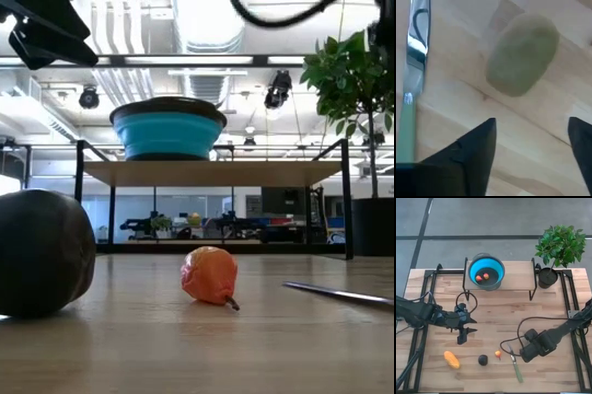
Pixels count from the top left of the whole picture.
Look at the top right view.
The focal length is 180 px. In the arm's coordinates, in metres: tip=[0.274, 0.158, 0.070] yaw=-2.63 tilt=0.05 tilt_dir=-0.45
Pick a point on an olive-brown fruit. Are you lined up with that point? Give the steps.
Olive-brown fruit: pixel (521, 54)
Going straight down, the gripper lands at: (532, 91)
Offset right in the image ~ -0.011 m
Offset up in the image ~ 0.038 m
Image right, in the arm's axes = (cos(yaw), sin(yaw)) = (cos(-2.63), sin(-2.63)) = (-0.872, -0.490)
Image up, in the arm's axes = (-sin(yaw), cos(yaw)) = (0.490, -0.872)
Move = offset right * image right + offset up * image up = -0.011 * (-0.872, -0.490) + 0.038 * (0.490, -0.872) = (0.028, -0.028) m
New position = tip + move = (0.274, 0.158) + (0.028, -0.028) = (0.302, 0.130) m
Distance to move = sqrt(0.028**2 + (-0.028)**2) = 0.040 m
Lined up (within 0.02 m)? 0.040 >= 0.02, so no
